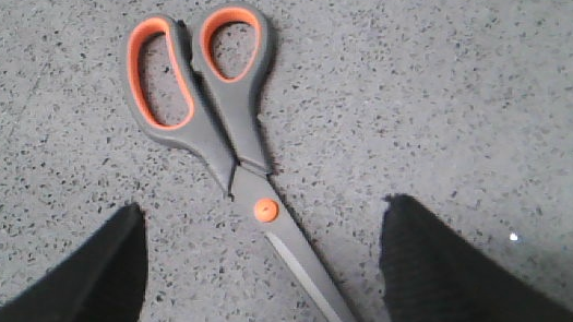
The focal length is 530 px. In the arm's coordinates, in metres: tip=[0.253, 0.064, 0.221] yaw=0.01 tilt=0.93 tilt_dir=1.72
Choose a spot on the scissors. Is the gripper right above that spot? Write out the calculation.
Scissors: pixel (218, 130)
Where the gripper would land: (322, 318)
Error right in the picture ≈ -0.039 m
Error up in the picture ≈ 0.079 m
Picture right, in the arm's axes = (cos(yaw), sin(yaw)) = (cos(0.01), sin(0.01)) = (1.000, 0.010)
Picture up, in the arm's axes = (-sin(yaw), cos(yaw)) = (-0.010, 1.000)
Move = error right * picture right + error up * picture up = -0.039 * (1.000, 0.010) + 0.079 * (-0.010, 1.000) = (-0.040, 0.079) m
Target = tip + move = (0.253, 0.064) + (-0.040, 0.079) = (0.213, 0.143) m
Distance to move = sqrt((-0.040)^2 + 0.079^2) = 0.089 m
Lined up (within 0.02 m)? 0.089 >= 0.02, so no
